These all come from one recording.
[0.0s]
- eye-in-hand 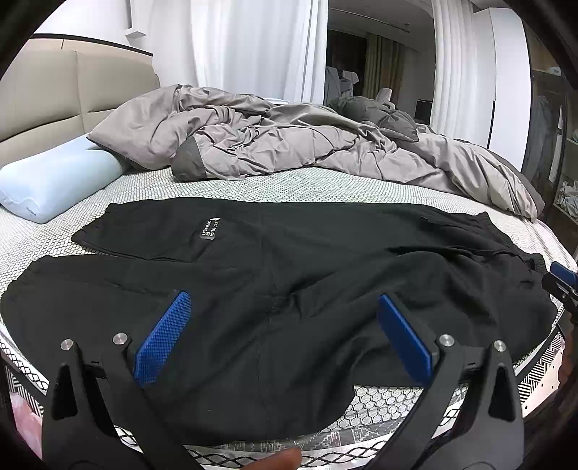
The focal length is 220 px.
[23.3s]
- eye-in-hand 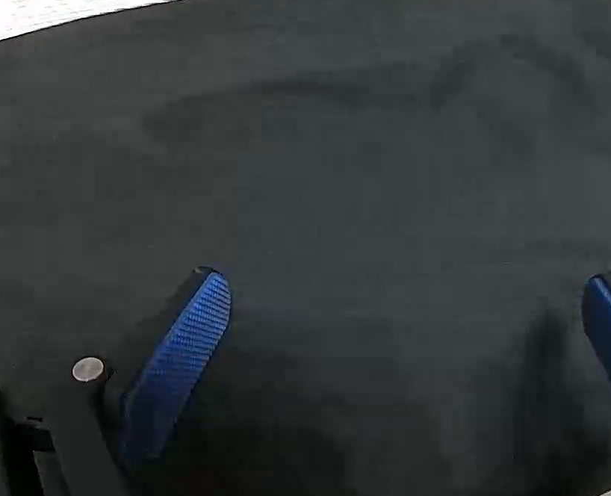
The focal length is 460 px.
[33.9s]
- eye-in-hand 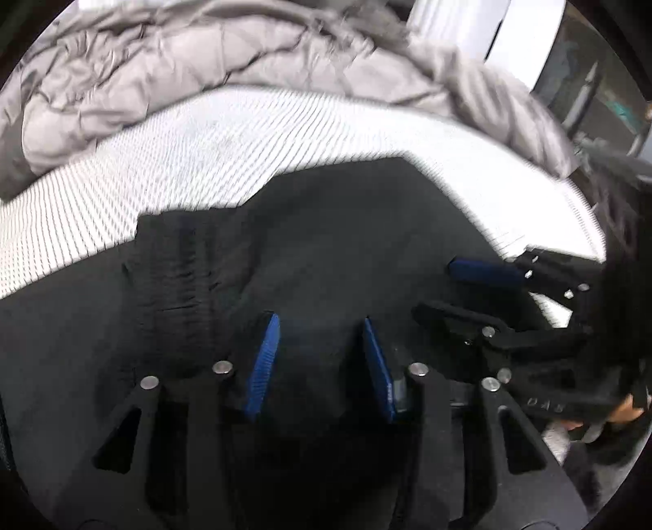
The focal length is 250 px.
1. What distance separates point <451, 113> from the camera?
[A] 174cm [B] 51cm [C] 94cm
B
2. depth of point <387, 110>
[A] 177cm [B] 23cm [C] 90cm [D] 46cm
D
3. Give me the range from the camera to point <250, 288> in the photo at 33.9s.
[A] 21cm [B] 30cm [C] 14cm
C
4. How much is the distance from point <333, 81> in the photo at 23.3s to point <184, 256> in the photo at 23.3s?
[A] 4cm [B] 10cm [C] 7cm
B
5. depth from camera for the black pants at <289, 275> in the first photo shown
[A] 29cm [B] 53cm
A
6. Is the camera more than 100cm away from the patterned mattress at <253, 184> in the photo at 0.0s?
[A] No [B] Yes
A
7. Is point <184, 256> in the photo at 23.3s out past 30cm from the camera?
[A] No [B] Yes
A
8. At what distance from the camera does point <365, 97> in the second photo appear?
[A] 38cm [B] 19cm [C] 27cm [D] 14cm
B
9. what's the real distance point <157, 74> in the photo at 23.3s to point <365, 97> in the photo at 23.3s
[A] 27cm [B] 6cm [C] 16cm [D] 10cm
D
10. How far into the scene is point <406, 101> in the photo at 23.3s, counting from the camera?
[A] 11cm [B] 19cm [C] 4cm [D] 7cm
B
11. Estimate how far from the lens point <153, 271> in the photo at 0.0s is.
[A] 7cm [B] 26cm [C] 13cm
B
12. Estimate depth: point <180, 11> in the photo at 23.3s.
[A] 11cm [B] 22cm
B
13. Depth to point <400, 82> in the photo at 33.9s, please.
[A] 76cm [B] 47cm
B
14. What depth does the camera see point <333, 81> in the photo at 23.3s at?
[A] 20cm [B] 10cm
A
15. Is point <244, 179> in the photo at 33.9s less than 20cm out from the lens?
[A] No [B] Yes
A
